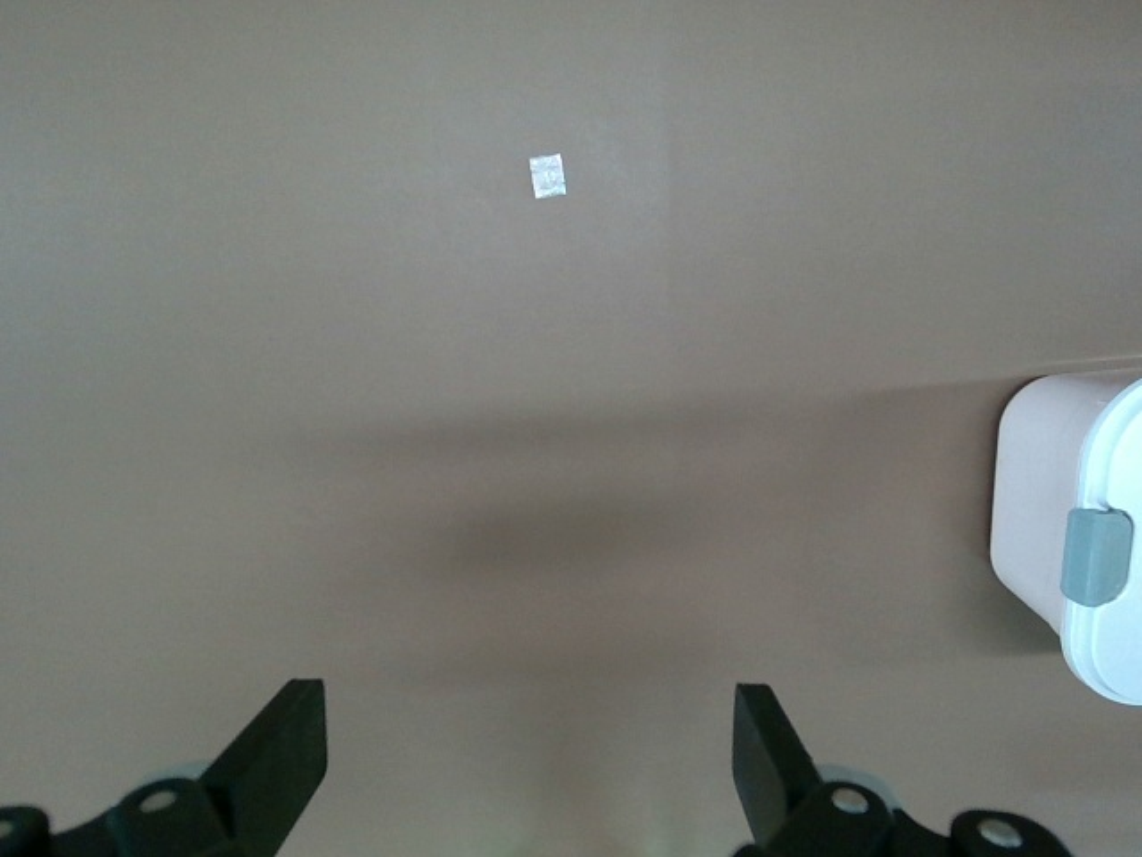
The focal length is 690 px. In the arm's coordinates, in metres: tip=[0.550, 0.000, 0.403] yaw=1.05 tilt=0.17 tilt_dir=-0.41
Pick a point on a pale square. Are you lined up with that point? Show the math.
Pale square: at (548, 174)
Where the gripper would land: (553, 387)
Offset right in the image: about 0.001 m
Offset up in the image: about 0.161 m
Image right, in the arm's axes = (cos(yaw), sin(yaw)) = (cos(1.05), sin(1.05)) = (0.498, 0.867)
Image up, in the arm's axes = (-sin(yaw), cos(yaw)) = (-0.867, 0.498)
Move = offset right * image right + offset up * image up = 0.001 * (0.498, 0.867) + 0.161 * (-0.867, 0.498) = (-0.139, 0.081) m
Goal = tip + move = (0.550, 0.000) + (-0.139, 0.081) = (0.411, 0.081) m
Distance to move = sqrt((-0.139)^2 + 0.081^2) = 0.161 m
Lined up (within 0.02 m)? 0.161 >= 0.02, so no
